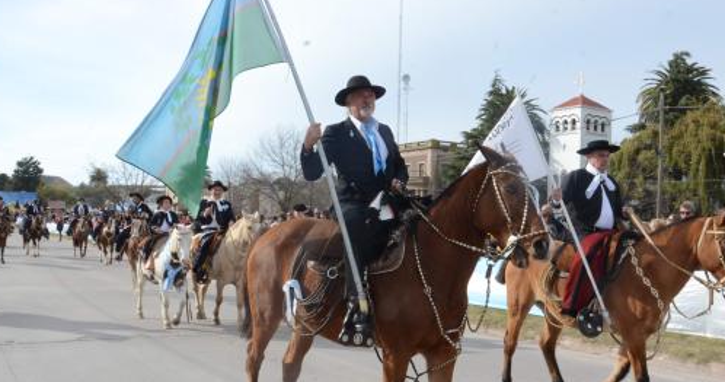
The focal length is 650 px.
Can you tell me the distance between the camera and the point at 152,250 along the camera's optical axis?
13.2m

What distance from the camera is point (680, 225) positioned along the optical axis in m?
6.32

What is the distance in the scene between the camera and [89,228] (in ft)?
106

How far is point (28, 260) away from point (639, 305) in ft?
90.2

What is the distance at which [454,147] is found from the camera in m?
60.5

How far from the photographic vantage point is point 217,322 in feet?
39.1

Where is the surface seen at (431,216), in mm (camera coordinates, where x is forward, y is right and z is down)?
(4703, 501, 186)

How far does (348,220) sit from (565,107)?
60.0 m

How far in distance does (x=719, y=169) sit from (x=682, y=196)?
2799 mm

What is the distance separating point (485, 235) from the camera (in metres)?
4.54

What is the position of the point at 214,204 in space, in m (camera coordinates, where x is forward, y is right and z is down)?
(12.48, -2.82, 0.27)

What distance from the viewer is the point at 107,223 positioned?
2980cm

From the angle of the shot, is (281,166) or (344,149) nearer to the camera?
(344,149)

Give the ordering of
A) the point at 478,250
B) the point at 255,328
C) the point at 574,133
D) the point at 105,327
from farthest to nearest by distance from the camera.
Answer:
the point at 574,133 → the point at 105,327 → the point at 255,328 → the point at 478,250

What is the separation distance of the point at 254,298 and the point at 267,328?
33 cm

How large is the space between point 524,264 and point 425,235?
812mm

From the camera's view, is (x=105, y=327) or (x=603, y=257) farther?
(x=105, y=327)

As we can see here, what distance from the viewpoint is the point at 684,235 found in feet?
20.3

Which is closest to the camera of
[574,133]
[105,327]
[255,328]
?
[255,328]

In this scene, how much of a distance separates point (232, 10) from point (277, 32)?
1.79 feet

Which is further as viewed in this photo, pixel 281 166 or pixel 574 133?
pixel 574 133

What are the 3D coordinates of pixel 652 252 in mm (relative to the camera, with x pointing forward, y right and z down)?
(6246, 2822, 601)

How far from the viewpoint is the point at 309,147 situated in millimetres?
4759
